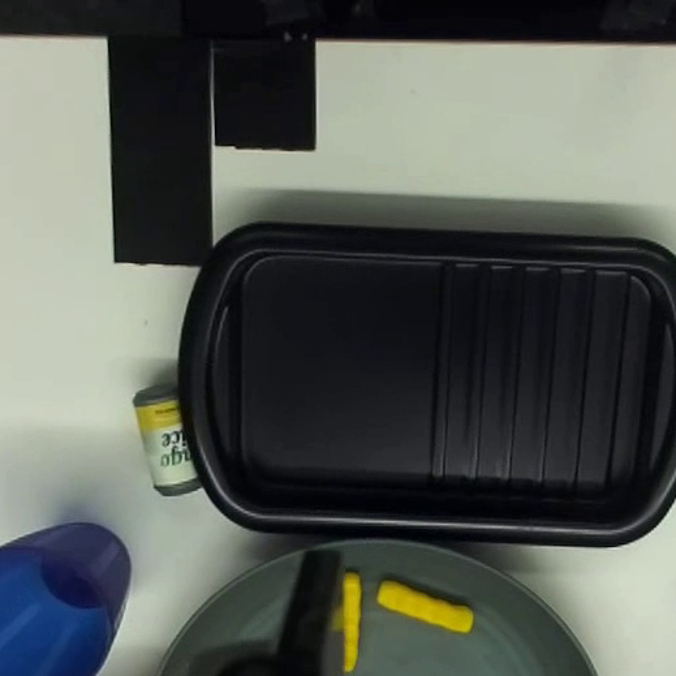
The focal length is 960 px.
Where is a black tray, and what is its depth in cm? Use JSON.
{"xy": [444, 380], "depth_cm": 49.9}
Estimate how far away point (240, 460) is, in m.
0.510
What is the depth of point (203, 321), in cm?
46.5
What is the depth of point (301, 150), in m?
0.473
